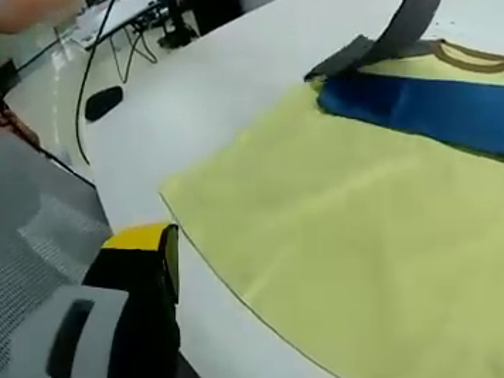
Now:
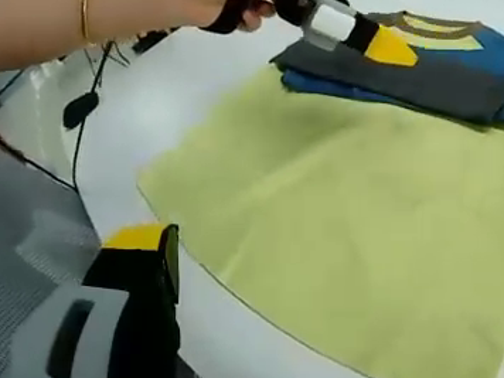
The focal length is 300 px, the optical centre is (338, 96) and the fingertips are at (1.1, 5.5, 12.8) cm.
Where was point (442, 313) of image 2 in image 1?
[460, 346]
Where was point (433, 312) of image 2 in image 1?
[452, 344]
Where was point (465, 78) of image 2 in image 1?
[499, 115]
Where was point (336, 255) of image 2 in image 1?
[362, 285]
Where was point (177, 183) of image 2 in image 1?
[203, 196]
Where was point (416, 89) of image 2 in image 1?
[451, 123]
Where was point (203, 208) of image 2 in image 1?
[230, 225]
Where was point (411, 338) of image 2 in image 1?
[428, 368]
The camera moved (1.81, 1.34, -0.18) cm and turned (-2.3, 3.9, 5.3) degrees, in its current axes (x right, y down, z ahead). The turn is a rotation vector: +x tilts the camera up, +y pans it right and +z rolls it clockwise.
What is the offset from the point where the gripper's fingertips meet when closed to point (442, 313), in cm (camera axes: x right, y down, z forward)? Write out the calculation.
Same point in image 1: (460, 346)
Lens distortion: too large to triangulate
Depth: about 14.4 cm
Right of the camera: about 6.5 cm
Down from the camera: about 13.7 cm
Offset = (right, down, depth) - fingertips = (6.5, 13.7, 14.4) - (1.1, 5.5, 12.8) = (5.4, 8.2, 1.6) cm
Would closing now pinch that exact spot? no
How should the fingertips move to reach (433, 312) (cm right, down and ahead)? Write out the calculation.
Same point in image 1: (452, 344)
Lens distortion: too large to triangulate
Depth: about 14.7 cm
Right of the camera: about 6.0 cm
Down from the camera: about 13.7 cm
Offset = (right, down, depth) - fingertips = (6.0, 13.7, 14.7) - (1.1, 5.5, 12.8) = (4.9, 8.2, 1.9) cm
Would closing now pinch that exact spot? no
